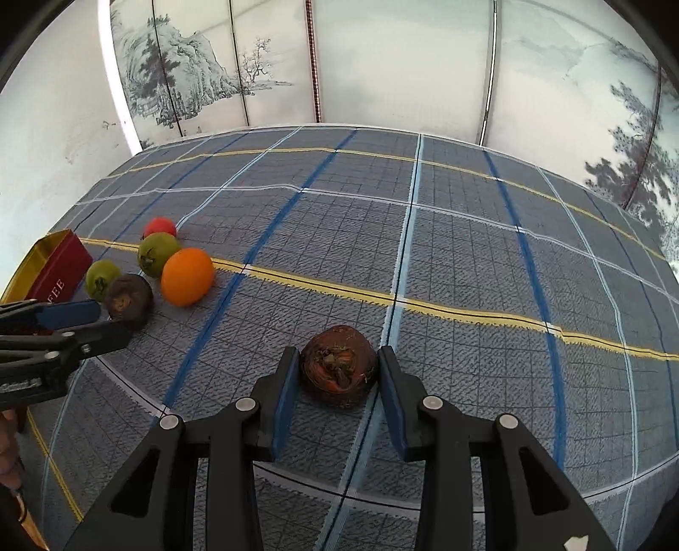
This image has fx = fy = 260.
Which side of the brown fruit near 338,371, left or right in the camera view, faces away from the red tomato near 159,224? right
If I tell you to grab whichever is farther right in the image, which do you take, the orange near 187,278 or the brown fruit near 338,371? the brown fruit
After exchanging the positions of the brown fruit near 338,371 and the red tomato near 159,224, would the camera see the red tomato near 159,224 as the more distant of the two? no
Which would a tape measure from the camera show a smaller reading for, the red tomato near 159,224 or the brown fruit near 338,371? the brown fruit
